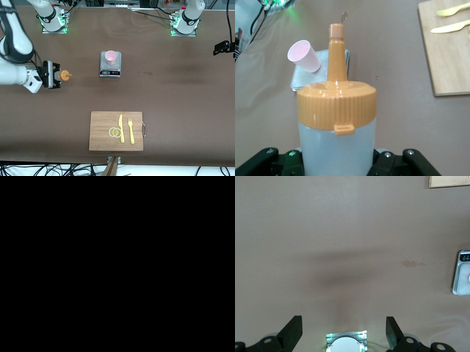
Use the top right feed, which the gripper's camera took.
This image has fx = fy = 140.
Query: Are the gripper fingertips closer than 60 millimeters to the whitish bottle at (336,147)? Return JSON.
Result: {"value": false}
